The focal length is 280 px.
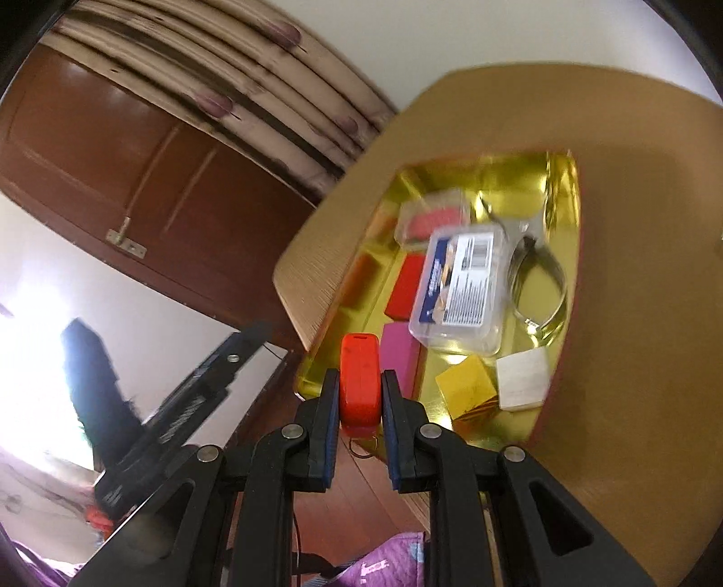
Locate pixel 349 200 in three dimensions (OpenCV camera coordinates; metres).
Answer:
(-0.018, -0.162, 0.403)

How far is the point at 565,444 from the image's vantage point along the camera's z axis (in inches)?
4.61

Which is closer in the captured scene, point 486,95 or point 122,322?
point 486,95

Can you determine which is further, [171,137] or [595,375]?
[171,137]

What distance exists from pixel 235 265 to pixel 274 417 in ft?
2.708

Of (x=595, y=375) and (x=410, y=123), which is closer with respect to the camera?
(x=595, y=375)

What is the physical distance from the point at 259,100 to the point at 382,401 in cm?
85.2

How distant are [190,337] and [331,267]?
1027 millimetres

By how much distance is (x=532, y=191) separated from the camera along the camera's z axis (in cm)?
20.4

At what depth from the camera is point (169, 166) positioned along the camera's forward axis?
598mm

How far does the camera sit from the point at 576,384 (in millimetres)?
127

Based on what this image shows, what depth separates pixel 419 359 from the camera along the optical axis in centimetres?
21.8

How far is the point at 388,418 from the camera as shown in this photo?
86mm

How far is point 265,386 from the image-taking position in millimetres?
1348

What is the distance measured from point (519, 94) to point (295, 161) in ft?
2.151

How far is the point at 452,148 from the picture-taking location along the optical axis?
0.981ft

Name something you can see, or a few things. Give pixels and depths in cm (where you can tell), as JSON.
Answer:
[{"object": "orange tape measure", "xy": [360, 375], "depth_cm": 10.6}, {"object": "clear plastic box", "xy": [461, 285]}, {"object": "white block", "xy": [524, 372]}, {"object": "yellow block", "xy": [466, 384]}]

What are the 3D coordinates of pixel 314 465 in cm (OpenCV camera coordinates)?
(-1.2, 4.2, 6.5)
